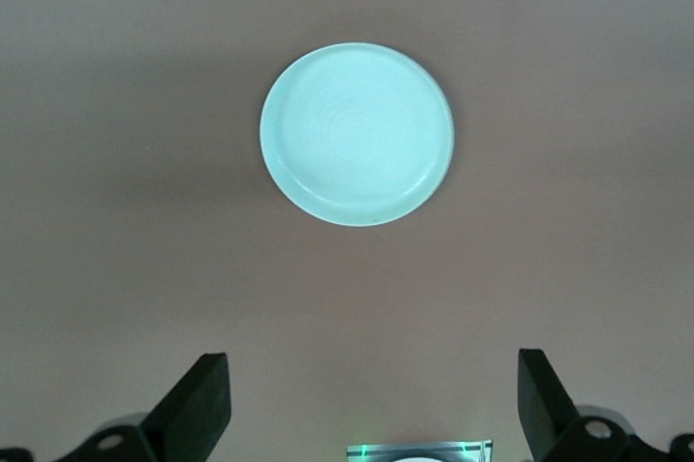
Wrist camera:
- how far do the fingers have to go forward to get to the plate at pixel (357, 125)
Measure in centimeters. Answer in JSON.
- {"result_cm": 32.8}
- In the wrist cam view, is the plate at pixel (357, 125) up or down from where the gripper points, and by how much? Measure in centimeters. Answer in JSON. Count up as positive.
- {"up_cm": 8.3}
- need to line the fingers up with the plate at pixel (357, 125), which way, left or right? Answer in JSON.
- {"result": "left"}
